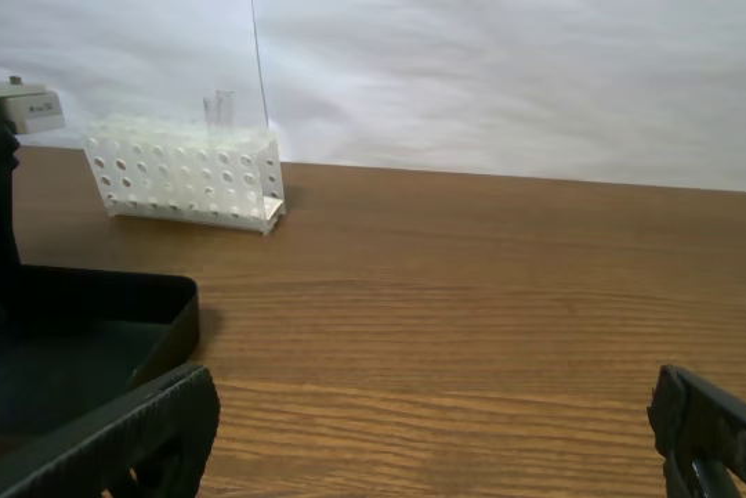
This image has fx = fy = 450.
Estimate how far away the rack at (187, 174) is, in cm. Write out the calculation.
Real size ≈ 18.6 cm
Edges: (90, 164), (281, 181)
Size in the image = sqrt((281 - 90)^2 + (181 - 164)^2) = 192 px
Distance from the camera = focal length * real size / size in the image = 450 * 18.6 / 192 = 43.6 cm
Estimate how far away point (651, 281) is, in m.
0.446
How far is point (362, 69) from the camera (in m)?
0.565
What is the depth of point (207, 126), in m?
0.456
